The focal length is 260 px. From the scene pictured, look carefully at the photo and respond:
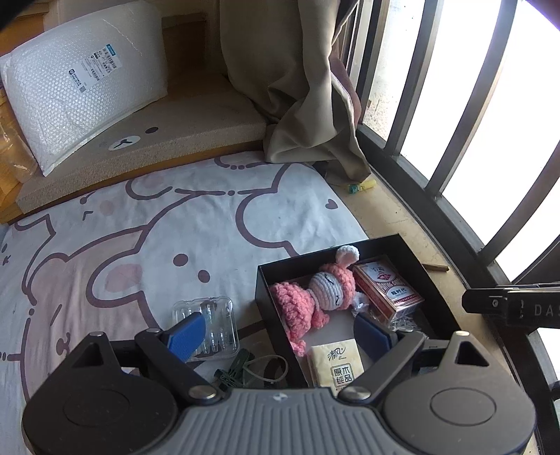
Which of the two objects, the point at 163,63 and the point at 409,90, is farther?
the point at 163,63

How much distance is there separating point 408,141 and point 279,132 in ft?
0.823

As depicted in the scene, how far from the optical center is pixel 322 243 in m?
0.376

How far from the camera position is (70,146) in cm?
37.8

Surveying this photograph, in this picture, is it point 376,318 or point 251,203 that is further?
point 251,203

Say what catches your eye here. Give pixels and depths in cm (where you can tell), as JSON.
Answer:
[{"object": "beige curtain", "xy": [298, 87], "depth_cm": 45.0}, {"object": "black box", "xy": [260, 298]}, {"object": "red playing-card pack", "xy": [389, 290], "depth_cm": 29.8}, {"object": "tissue pack", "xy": [335, 364], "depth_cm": 24.6}, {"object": "white bubble mailer", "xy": [83, 81]}, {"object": "clear plastic case", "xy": [213, 315]}]

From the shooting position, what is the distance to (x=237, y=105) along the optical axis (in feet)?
1.643

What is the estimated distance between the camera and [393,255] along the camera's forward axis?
335 mm

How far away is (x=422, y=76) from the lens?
0.311 m

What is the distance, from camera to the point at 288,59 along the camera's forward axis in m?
0.399

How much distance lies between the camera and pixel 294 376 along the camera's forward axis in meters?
0.222

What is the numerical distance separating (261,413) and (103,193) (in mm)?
510

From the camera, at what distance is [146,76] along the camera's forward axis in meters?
0.470

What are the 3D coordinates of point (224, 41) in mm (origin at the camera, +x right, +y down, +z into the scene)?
(-132, -522, 466)

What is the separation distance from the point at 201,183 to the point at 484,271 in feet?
1.616

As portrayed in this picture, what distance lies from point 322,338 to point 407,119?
0.398 meters

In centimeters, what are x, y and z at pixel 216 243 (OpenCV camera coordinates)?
(-8.8, -1.7, 35.9)

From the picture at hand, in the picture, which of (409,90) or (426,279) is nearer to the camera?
(426,279)
